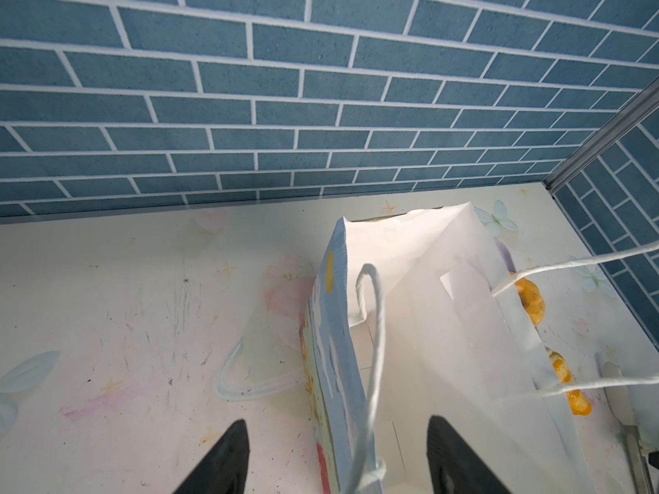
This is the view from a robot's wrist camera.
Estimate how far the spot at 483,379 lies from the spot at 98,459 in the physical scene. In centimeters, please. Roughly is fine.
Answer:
42 centimeters
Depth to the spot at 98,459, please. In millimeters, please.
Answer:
305 millimeters
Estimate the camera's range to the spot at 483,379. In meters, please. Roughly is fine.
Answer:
0.20 meters
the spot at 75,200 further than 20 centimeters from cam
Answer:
yes
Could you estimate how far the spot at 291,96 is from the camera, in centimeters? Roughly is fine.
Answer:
39 centimeters
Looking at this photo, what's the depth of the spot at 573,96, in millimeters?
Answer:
524 millimeters
